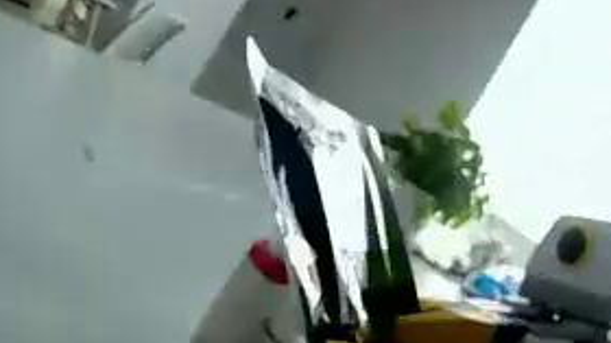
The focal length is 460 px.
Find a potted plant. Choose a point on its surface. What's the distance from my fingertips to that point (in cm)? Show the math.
Where the fingertips would meet: pixel (293, 314), depth ~ 12.4 cm
Potted plant: pixel (437, 158), depth ~ 121.1 cm
Forward = object depth - fingertip depth = 121.1 - 12.4 = 108.7 cm
Right of the fingertips ~ 36.5 cm
Down from the fingertips ~ 1.1 cm
Total distance = sqrt(forward**2 + right**2 + down**2) = sqrt(108.7**2 + 36.5**2 + 1.1**2) = 114.7 cm
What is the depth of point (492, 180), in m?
2.513
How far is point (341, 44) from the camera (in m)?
3.344
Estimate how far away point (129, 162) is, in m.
0.632
